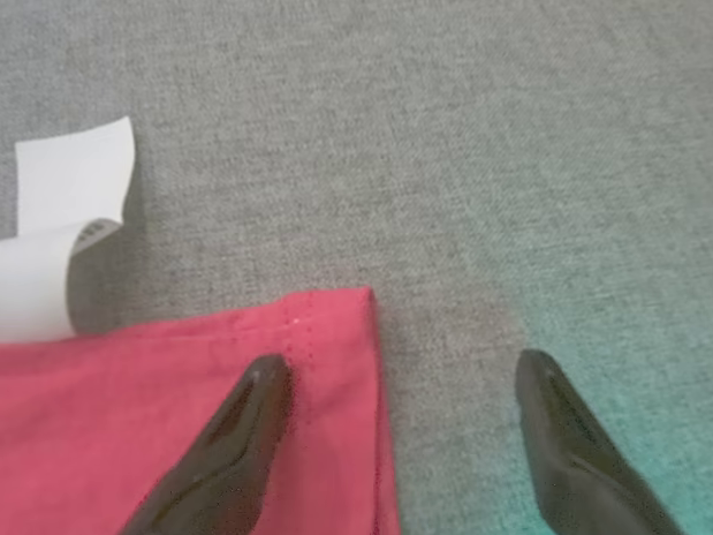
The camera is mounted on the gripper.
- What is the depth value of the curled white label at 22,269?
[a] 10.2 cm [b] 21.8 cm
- [a]
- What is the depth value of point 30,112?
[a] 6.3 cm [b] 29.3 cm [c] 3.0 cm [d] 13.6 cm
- [d]
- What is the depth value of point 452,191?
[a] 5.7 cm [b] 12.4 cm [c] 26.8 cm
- [b]
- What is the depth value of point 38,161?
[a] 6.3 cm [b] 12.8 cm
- [b]
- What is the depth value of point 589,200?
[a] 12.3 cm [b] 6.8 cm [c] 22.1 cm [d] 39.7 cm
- [a]
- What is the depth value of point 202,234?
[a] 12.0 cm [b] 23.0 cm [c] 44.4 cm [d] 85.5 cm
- [a]
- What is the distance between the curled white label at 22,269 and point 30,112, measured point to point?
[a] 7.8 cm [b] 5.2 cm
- [b]
